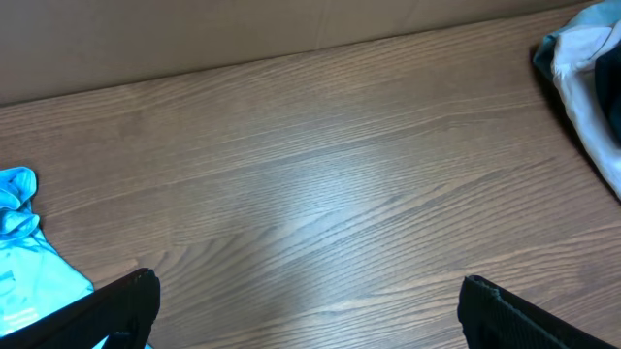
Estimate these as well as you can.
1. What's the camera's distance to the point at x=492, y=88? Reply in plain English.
It's roughly 51.5 cm from the lens.
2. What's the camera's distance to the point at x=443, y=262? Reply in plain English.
It's roughly 44.4 cm from the lens.
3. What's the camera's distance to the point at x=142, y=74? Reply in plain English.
It's roughly 45.7 cm from the lens.
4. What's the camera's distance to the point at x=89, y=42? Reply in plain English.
It's roughly 36.8 cm from the lens.
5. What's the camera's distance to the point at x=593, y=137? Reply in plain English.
It's roughly 46.4 cm from the lens.
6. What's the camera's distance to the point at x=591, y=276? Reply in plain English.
It's roughly 45.5 cm from the lens.
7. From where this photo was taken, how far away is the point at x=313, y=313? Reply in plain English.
Depth: 41.5 cm.
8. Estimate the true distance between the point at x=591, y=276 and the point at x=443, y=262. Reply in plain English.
About 22.3 cm.
